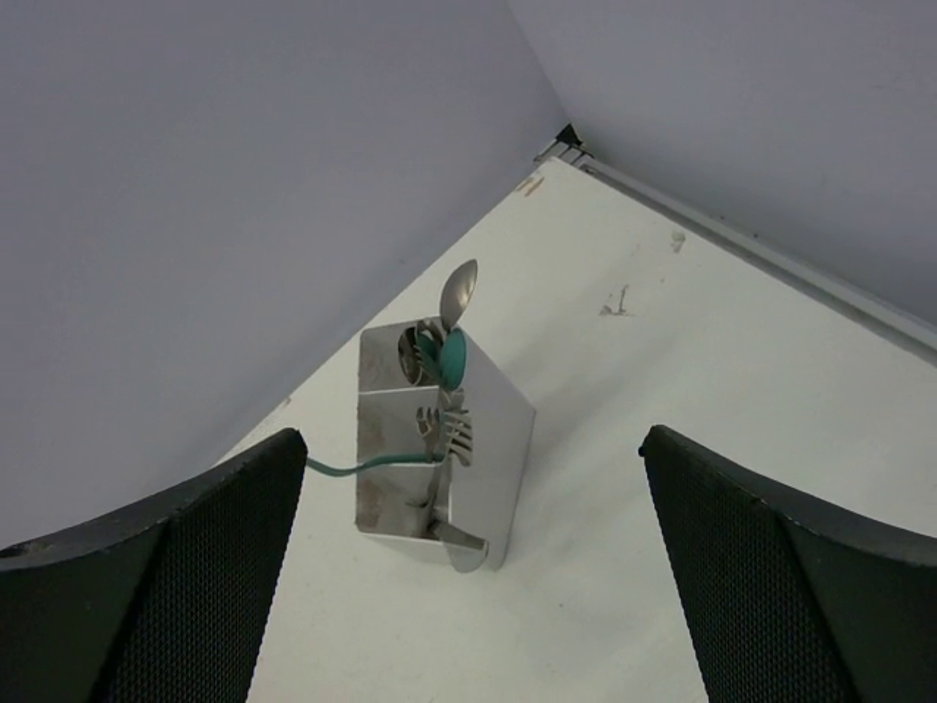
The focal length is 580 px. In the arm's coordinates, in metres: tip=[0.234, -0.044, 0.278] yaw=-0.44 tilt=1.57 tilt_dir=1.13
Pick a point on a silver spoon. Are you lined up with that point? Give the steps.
Silver spoon: at (460, 286)
Going straight down, the gripper lands at: (737, 644)
Error right in the picture ≈ -0.083 m
Error up in the picture ≈ 0.197 m
Picture right, in the arm's axes = (cos(yaw), sin(yaw)) = (cos(-0.44), sin(-0.44)) = (0.905, -0.426)
Picture up, in the arm's axes = (-sin(yaw), cos(yaw)) = (0.426, 0.905)
Move = error right × picture right + error up × picture up = -0.083 × (0.905, -0.426) + 0.197 × (0.426, 0.905) = (0.009, 0.214) m
Goal = tip + move = (0.234, -0.044) + (0.009, 0.214) = (0.243, 0.170) m
Distance to move = √(0.009² + 0.214²) = 0.214 m
Lined up (within 0.02 m)? 0.214 ≥ 0.02, so no
